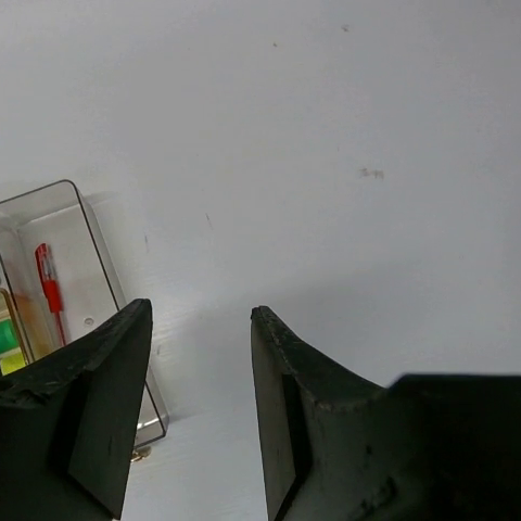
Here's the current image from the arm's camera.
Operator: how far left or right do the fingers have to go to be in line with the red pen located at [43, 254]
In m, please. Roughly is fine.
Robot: left 0.16
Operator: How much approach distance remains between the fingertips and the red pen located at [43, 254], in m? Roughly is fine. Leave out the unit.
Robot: 0.18
